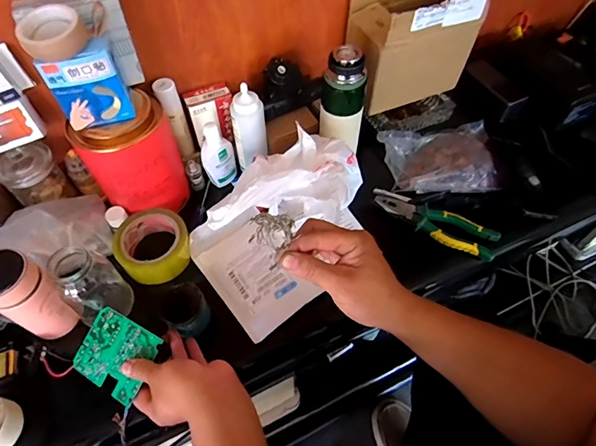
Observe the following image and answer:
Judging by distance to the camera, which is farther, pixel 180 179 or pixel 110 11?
pixel 180 179

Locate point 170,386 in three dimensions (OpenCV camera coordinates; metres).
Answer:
(-0.130, 0.166, 0.405)

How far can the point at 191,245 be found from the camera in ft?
1.95

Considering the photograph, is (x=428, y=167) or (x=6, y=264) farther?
(x=428, y=167)

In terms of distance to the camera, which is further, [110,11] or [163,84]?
[163,84]

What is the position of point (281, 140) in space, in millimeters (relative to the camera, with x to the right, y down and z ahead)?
(-27, -136, 657)

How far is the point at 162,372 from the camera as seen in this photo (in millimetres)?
416

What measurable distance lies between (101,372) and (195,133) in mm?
381

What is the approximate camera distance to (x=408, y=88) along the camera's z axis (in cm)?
67.6

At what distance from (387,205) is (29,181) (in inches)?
20.88

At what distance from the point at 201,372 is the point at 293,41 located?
51.4 centimetres

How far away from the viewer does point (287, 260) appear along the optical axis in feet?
1.19

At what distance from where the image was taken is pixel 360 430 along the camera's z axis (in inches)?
32.31

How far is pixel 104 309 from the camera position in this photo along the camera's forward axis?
1.635 ft

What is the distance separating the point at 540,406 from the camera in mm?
370

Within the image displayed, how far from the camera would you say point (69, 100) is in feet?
1.53

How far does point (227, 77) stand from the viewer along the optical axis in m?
0.65

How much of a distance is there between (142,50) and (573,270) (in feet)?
3.36

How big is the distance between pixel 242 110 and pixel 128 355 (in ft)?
1.20

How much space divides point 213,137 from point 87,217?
0.22 metres

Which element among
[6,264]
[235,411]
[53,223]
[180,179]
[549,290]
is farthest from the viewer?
[549,290]

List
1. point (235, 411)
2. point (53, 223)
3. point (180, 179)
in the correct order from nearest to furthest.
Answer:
point (235, 411), point (53, 223), point (180, 179)

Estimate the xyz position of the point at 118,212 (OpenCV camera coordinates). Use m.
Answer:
(-0.270, -0.015, 0.598)
